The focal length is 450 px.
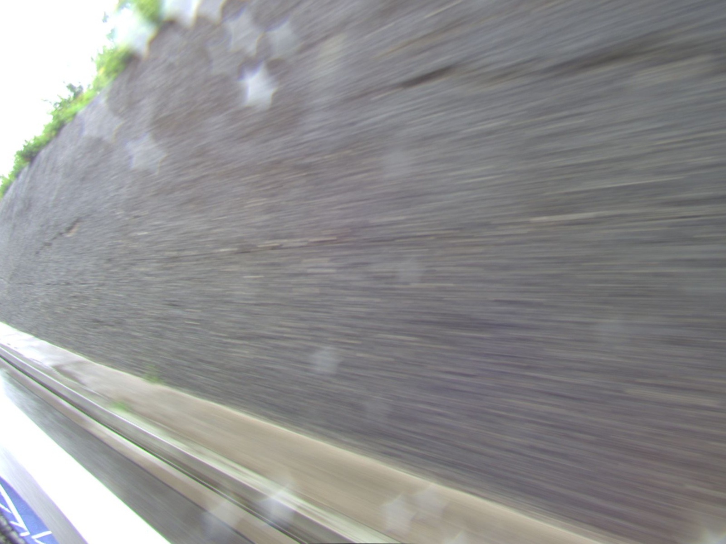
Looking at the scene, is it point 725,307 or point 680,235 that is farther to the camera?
point 680,235

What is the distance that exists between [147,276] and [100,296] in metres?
1.76

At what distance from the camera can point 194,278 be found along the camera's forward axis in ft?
18.8

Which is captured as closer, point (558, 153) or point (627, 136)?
point (627, 136)

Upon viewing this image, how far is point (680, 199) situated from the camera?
2398mm

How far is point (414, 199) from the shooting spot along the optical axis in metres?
3.59

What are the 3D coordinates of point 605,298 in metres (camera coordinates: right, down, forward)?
(1.36, 0.14, 2.54)

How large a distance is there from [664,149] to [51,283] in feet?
39.4

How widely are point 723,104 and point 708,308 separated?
3.49 ft

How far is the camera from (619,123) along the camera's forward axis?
2657 millimetres

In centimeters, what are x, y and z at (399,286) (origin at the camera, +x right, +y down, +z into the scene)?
(28, 11, 352)

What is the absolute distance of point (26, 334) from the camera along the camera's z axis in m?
10.7

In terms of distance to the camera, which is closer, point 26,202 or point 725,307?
point 725,307

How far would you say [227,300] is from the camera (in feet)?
16.6

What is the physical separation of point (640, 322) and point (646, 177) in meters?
0.79

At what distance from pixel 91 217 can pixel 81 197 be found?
1849 mm

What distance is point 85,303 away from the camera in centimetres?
820

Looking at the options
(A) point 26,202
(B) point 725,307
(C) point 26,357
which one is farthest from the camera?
(A) point 26,202

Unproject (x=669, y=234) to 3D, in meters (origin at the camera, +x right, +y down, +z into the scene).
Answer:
(1.62, -0.19, 2.40)

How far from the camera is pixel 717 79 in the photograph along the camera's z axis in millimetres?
2323

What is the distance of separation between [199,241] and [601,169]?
4685 millimetres

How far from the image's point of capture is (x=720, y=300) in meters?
2.19

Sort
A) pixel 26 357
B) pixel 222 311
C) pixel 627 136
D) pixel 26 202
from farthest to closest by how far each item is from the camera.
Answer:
pixel 26 202
pixel 26 357
pixel 222 311
pixel 627 136
